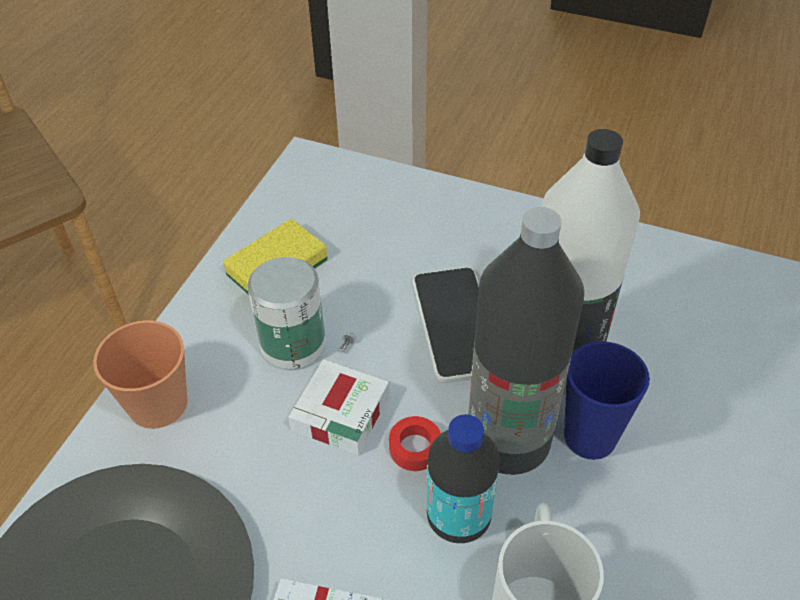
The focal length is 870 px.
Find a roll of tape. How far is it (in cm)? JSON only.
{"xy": [405, 431], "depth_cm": 89.8}
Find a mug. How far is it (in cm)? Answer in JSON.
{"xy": [548, 563], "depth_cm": 77.7}
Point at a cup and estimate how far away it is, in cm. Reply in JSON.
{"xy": [605, 384], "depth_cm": 88.2}
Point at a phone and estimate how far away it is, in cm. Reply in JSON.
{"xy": [449, 319], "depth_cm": 100.2}
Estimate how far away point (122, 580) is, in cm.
80.5
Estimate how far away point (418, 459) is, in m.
0.868
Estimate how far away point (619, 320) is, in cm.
100.9
